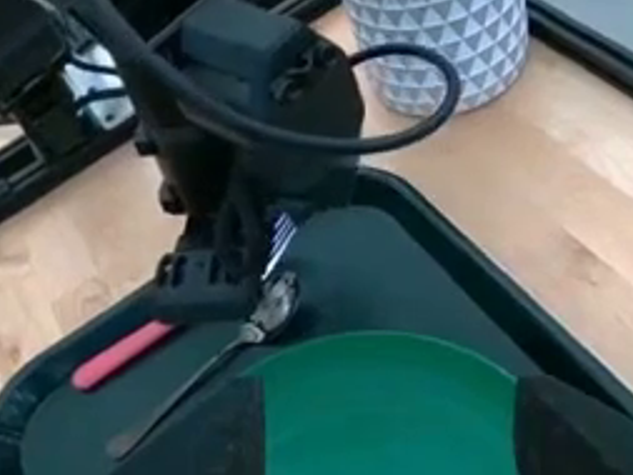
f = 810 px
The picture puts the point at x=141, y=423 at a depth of 21 inches.
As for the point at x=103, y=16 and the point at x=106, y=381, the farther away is the point at x=106, y=381.
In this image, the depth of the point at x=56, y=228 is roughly 27 inches.
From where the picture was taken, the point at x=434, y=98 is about 24 inches away.
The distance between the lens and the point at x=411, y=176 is 24 inches.
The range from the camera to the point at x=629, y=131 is 22 inches.
